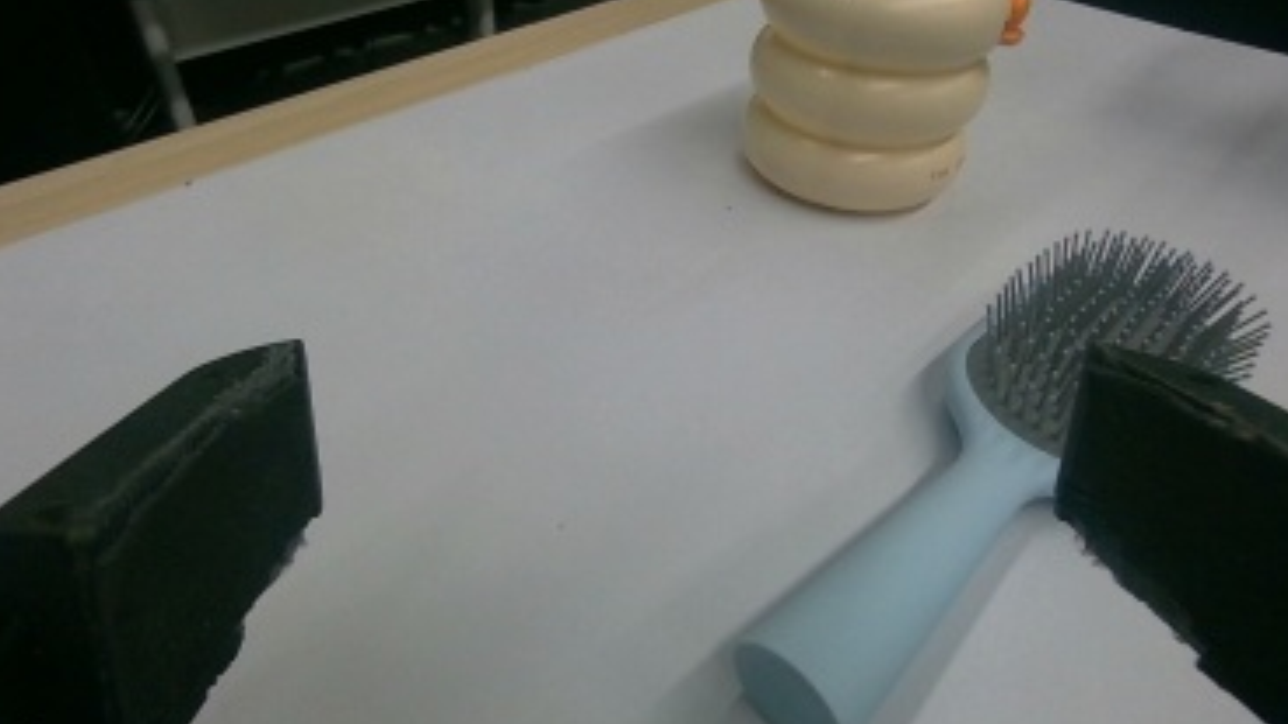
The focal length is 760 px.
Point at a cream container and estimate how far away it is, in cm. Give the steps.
Location: (894, 5)
Edge pixels: (755, 54), (984, 84)
Apparent span = √((984 - 755)² + (84 - 54)²) = 231 px
True span ≈ 9.4 cm
Distance = focal length × true span / apparent span = 760 × 9.4 / 231 = 30.9 cm
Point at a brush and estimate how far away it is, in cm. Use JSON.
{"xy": [1111, 292], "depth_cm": 24.7}
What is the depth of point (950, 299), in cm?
30.2
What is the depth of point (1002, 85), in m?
0.466
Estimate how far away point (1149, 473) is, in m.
0.075
